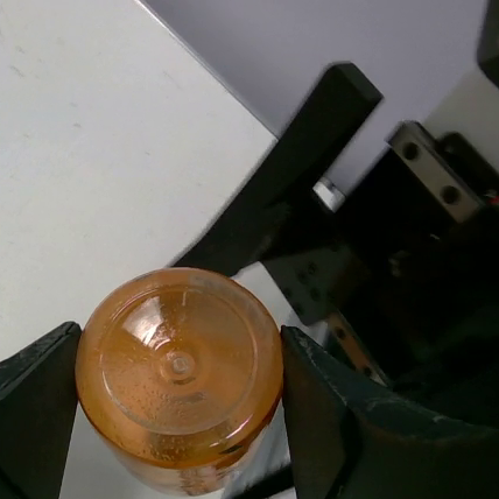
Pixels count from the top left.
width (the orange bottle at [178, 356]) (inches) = 2.5
